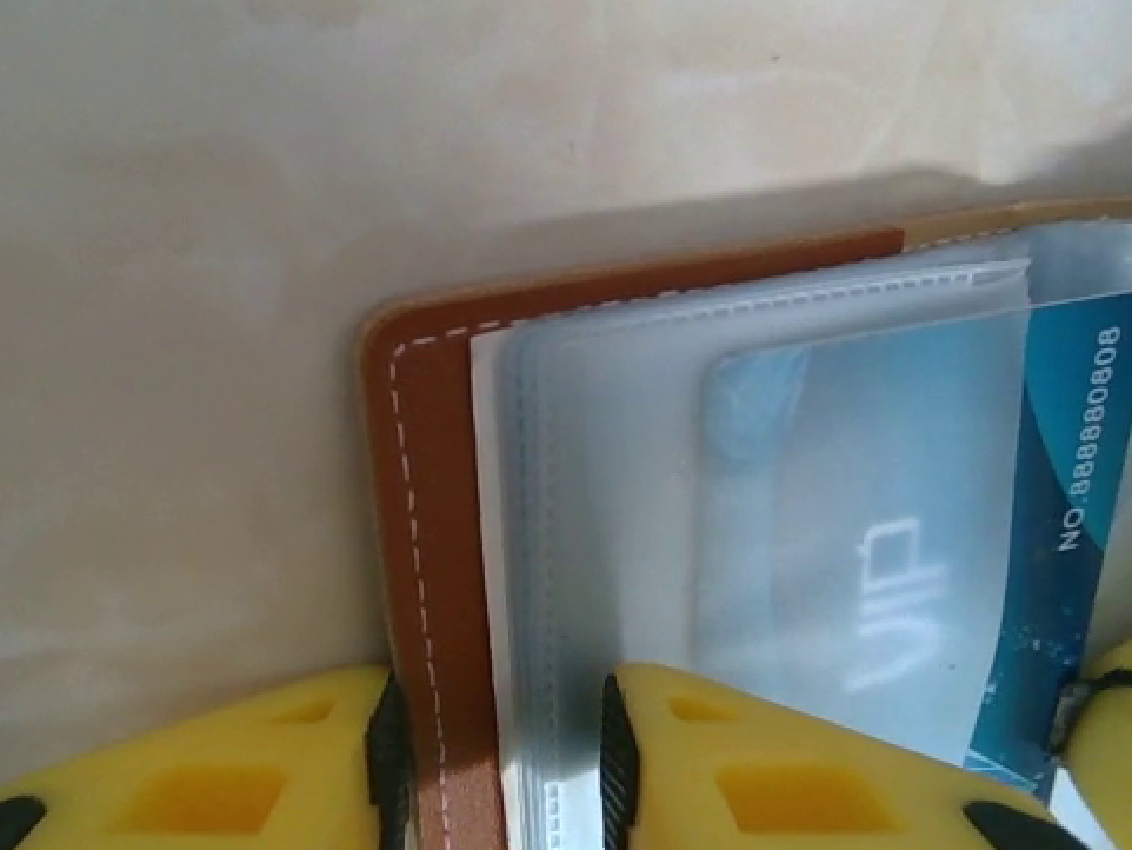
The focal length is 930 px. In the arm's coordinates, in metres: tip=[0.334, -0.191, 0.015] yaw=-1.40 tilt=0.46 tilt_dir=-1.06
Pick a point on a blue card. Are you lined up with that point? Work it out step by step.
Blue card: pixel (1088, 502)
Going straight down, the gripper lands at: (503, 703)
Gap right in the picture ≈ 0.067 m
Gap up in the picture ≈ 0.015 m
Picture right, in the arm's axes = (cos(yaw), sin(yaw)) = (cos(-1.40), sin(-1.40)) = (0.170, -0.985)
Picture up, in the arm's axes = (-sin(yaw), cos(yaw)) = (0.985, 0.170)
Move = gap right × picture right + gap up × picture up = 0.067 × (0.170, -0.985) + 0.015 × (0.985, 0.170) = (0.026, -0.063) m
Target = tip + move = (0.334, -0.191) + (0.026, -0.063) = (0.360, -0.254) m
Distance to move = √(0.026² + (-0.063)²) = 0.068 m
Lined up (within 0.02 m)? 0.068 ≥ 0.02, so no
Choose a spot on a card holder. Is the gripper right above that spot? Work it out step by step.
Card holder: pixel (429, 573)
Going straight down, the gripper lands at: (503, 703)
Gap right in the picture ≈ -0.008 m
Gap up in the picture ≈ 0.018 m
Picture right, in the arm's axes = (cos(yaw), sin(yaw)) = (cos(-1.40), sin(-1.40)) = (0.170, -0.985)
Picture up, in the arm's axes = (-sin(yaw), cos(yaw)) = (0.985, 0.170)
Move = gap right × picture right + gap up × picture up = -0.008 × (0.170, -0.985) + 0.018 × (0.985, 0.170) = (0.016, 0.011) m
Target = tip + move = (0.334, -0.191) + (0.016, 0.011) = (0.350, -0.180) m
Distance to move = √(0.016² + 0.011²) = 0.019 m
Lined up (within 0.02 m)? 0.019 < 0.02, so yes
